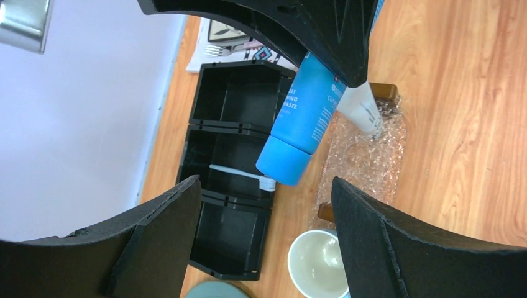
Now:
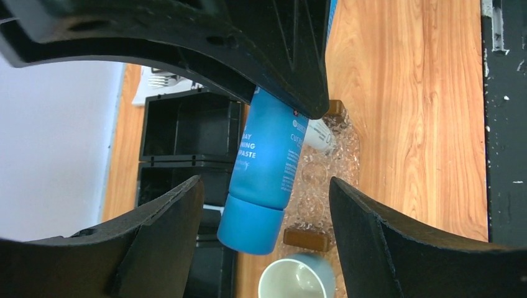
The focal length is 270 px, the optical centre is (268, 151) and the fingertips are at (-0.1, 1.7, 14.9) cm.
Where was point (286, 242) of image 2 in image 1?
[320, 216]
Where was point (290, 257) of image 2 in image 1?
[322, 229]
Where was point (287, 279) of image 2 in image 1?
[315, 252]
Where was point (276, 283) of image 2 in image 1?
[304, 255]
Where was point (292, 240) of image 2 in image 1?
[326, 215]
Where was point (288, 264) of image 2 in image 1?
[318, 237]
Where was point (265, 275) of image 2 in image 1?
[295, 246]
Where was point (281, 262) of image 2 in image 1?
[312, 233]
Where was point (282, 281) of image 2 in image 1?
[310, 254]
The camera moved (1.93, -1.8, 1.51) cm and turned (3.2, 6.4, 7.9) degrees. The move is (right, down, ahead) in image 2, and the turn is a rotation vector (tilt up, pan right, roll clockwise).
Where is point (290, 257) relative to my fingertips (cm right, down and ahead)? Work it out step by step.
In image 1: (322, 229)
Lens distortion: small
Corrected for the turn = (322, 229) rotated by (-3.2, -6.4, -7.9) degrees = (303, 238)
Shift in y = 238 - 257 = -19 px
Pixels from centre = 238 - 151 = 87 px
Depth = (focal length × move down - pixels from centre × move ahead) / shift = (270 × (-1.8) - 87 × 1.51) / (-19) = (-486 - 131.37) / (-19) = -617.37 / (-19) = 32.5 cm
Right of the camera = (x - centre x) × depth / focal length = (290 - 268) × 32.5 / 270 = 2.6 cm
Down from the camera = (y - centre y) × depth / focal length = (257 - 151) × 32.5 / 270 = 12.8 cm
From the fingertips = (right, down, depth) - fingertips = (2.6, 12.8, 32.5) - (-0.1, 1.7, 14.9) = (2.7, 11.1, 17.6) cm
Between the fingers? no
